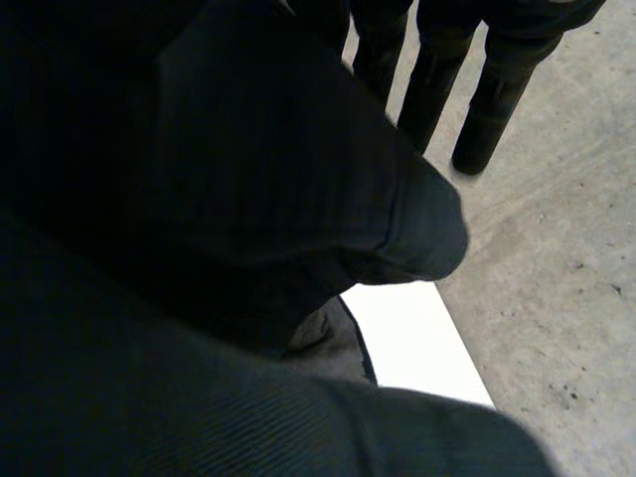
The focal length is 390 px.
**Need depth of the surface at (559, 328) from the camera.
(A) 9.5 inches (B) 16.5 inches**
(B) 16.5 inches

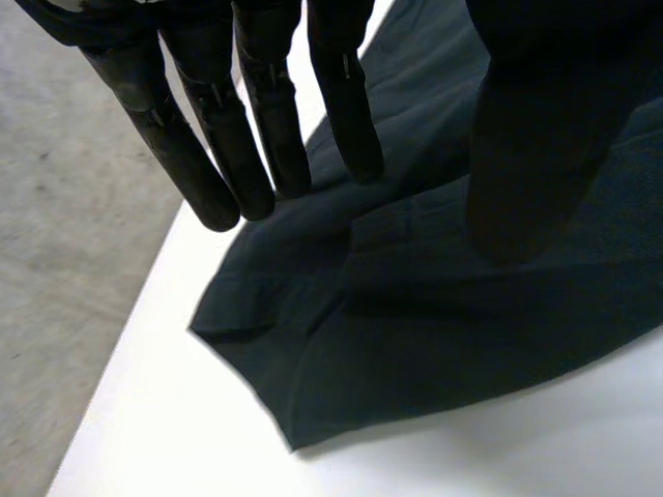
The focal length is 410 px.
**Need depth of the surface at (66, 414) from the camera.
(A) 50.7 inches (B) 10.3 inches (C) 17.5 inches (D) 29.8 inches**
(C) 17.5 inches

